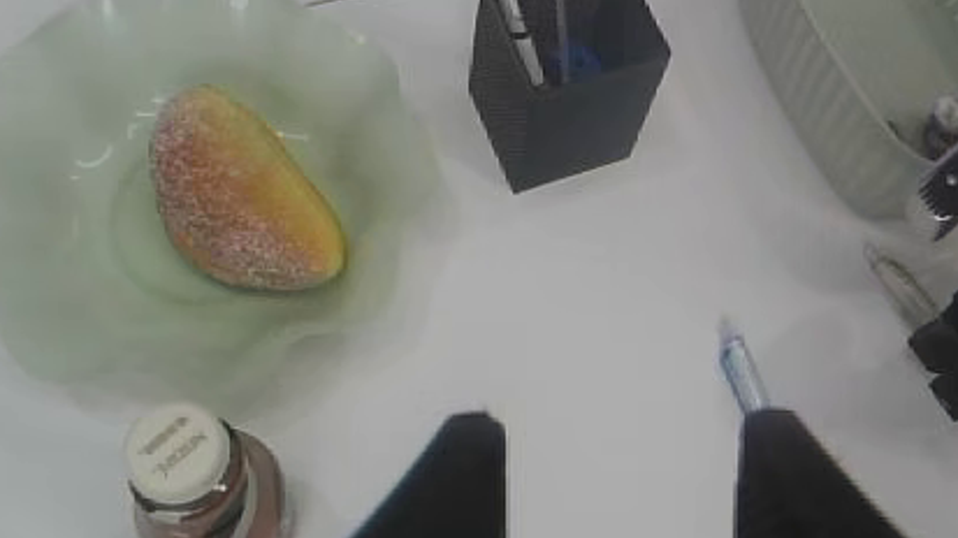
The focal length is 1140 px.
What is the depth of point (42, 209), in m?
0.558
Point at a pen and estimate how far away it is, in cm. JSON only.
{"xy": [908, 295], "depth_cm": 63.7}
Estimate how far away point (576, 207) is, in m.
0.632
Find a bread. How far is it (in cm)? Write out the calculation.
Location: (242, 209)
Edge pixels: (164, 107), (298, 288)
Size in pixels = sqrt((298 - 164)^2 + (288 - 107)^2) = 225 px
True size ≈ 10.9 cm
Distance = focal length * true size / size in pixels = 1140 * 10.9 / 225 = 55.2 cm
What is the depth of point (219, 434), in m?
0.384
